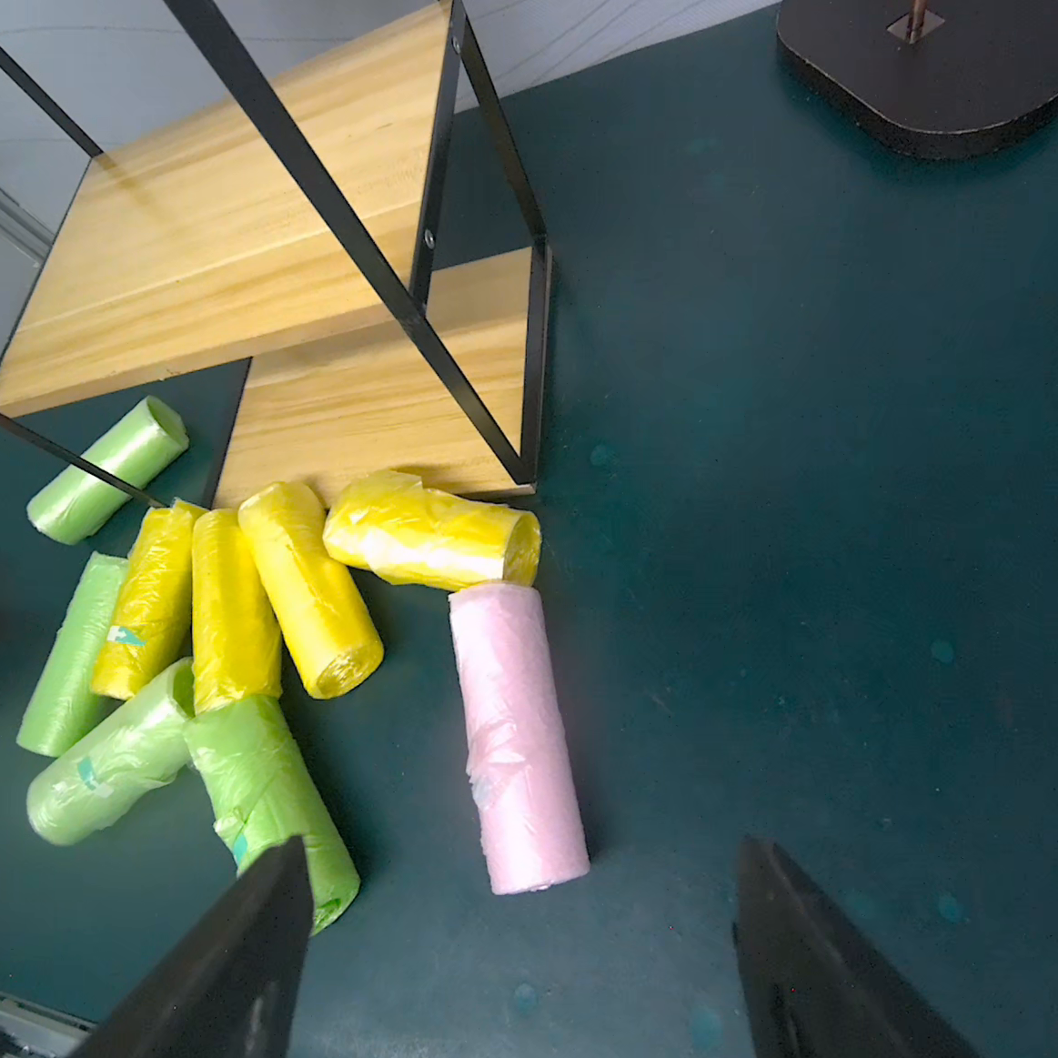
How wide is the pink roll at (518, 756) from the gripper's point of view? In cm, please.
4.8
What is the true length of the outermost yellow roll at (408, 532), not its size in pixels? In cm, please.
13.7
the outermost yellow roll at (408, 532), width
In cm, please.
5.4
In terms of distance to the camera, which is greater: the pink roll at (518, 756) or the outermost yellow roll at (408, 532)?
outermost yellow roll
